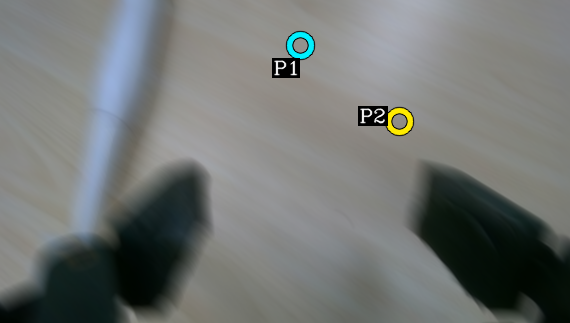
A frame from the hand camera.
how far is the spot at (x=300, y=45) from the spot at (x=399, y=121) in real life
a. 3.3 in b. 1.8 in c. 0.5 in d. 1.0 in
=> a.
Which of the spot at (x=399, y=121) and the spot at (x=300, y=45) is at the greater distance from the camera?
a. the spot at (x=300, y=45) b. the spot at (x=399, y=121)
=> a.
